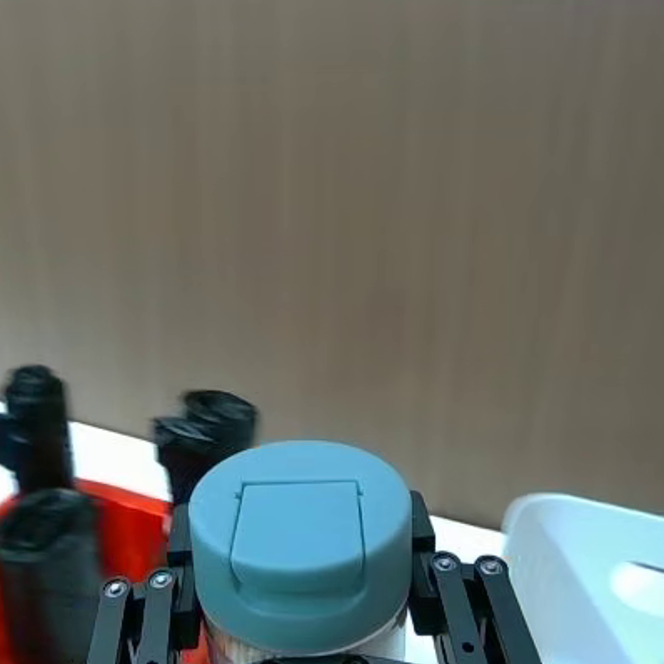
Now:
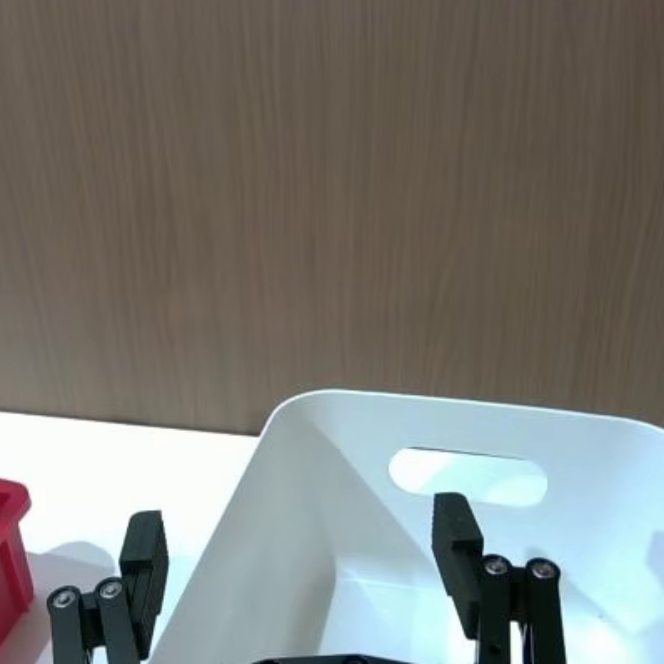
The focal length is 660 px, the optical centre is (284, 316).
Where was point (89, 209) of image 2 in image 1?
[326, 292]
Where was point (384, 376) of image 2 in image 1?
[586, 482]
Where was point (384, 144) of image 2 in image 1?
[621, 268]
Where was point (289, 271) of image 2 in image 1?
[506, 371]
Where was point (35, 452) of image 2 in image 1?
hidden
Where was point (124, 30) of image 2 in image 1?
[388, 147]
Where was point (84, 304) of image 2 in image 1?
[303, 374]
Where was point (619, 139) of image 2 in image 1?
out of view
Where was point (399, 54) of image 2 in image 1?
[649, 191]
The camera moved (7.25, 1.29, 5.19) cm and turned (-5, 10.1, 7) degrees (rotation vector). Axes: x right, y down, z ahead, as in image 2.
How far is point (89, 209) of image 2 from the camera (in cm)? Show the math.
Match in image 1: (326, 292)
Lens distortion: small
Corrected for the turn = (326, 292) rotated by (5, -10.1, -7) degrees = (203, 236)
Shift in x = 203 − 89 = 114 px
Pixels from centre = 203 − 284 = -81 px
Depth = (focal length × move right − pixels from centre × move ahead) ÷ shift = (660 × 7.25 − (-81) × 5.19) ÷ 114 = (4785 − (-420.39)) ÷ 114 = 5205.39 ÷ 114 = 45.7 cm
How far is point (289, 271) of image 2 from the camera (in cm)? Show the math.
Match in image 1: (506, 371)
Lens distortion: small
Corrected for the turn = (506, 371) rotated by (5, -10.1, -7) degrees = (384, 293)
Shift in x = 384 − 289 = 95 px
Pixels from centre = 384 − 284 = 100 px
Depth = (focal length × move right − pixels from centre × move ahead) ÷ shift = (660 × 7.25 − 100 × 5.19) ÷ 95 = (4785 − 519) ÷ 95 = 4266 ÷ 95 = 44.9 cm
